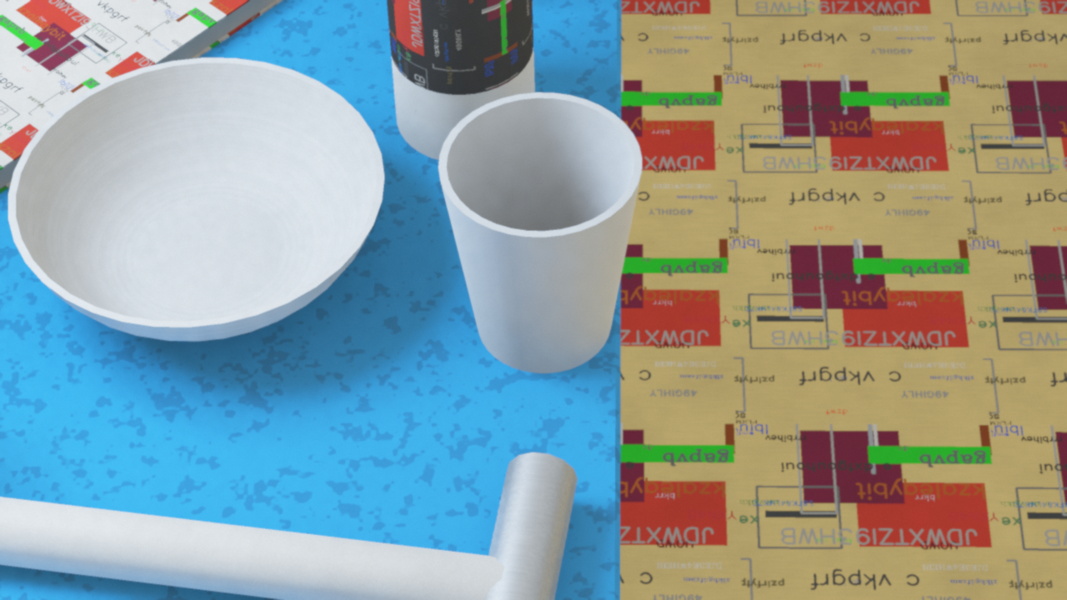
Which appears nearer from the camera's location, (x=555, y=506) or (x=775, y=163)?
(x=555, y=506)

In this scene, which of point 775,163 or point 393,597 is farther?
point 775,163

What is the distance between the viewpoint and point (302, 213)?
109.5cm

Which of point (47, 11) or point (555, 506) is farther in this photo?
point (47, 11)

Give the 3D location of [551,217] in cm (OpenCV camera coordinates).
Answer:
(0.7, -3.3, 105.5)

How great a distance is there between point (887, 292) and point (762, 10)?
31.0cm

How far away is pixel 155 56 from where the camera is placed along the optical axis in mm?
1151

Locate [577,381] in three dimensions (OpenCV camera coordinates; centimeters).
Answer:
(1.7, 3.2, 104.0)

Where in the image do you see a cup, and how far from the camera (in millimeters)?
(542, 187), 1045 millimeters

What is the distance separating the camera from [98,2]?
3.856 ft

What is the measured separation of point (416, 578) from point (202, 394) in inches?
5.55

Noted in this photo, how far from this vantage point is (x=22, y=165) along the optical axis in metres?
1.065

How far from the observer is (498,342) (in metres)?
1.036

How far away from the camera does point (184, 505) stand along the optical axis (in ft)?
3.291

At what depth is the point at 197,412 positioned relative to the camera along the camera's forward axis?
1033mm

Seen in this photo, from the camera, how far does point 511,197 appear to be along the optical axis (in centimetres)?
104.5

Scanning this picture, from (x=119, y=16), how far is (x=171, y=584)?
0.309 metres

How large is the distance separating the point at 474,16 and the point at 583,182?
0.275ft
